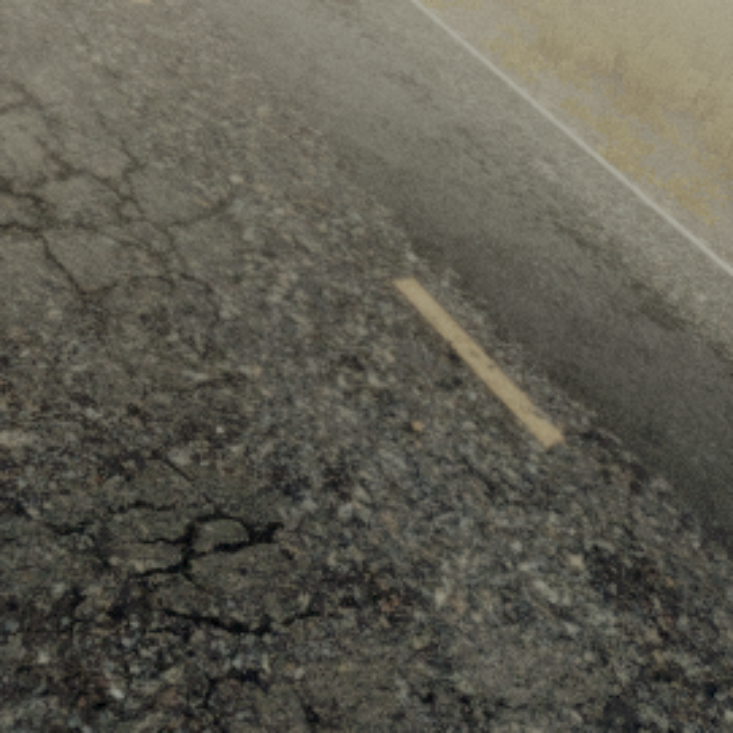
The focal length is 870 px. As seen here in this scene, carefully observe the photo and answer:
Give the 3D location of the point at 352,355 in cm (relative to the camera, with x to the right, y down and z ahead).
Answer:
(-3, -5, 491)

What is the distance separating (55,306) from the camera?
4.63 meters

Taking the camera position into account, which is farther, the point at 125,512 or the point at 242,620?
the point at 125,512

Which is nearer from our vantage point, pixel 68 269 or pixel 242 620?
pixel 242 620

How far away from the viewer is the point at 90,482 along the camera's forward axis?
3.89 metres

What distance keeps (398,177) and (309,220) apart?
1.13m

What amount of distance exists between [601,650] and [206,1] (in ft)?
21.1

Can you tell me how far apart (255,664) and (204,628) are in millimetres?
244

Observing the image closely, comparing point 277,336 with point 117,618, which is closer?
point 117,618

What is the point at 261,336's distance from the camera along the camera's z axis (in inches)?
190

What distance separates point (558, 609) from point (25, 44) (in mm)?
5099

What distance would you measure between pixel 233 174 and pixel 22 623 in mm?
3397

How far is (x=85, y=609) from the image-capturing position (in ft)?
11.3

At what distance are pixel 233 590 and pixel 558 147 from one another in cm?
605

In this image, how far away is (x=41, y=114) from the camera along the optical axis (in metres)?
5.86

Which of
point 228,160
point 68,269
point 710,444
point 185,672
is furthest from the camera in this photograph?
point 228,160

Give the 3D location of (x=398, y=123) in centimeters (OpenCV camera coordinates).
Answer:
(34, -197, 736)

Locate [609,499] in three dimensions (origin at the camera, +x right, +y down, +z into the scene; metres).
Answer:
(1.35, 0.73, 4.55)

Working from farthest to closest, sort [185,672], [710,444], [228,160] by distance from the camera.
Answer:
[228,160], [710,444], [185,672]

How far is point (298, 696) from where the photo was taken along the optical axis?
333 centimetres

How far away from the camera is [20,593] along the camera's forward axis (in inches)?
136

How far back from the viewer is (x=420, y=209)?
637 cm

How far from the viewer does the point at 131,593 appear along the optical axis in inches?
139
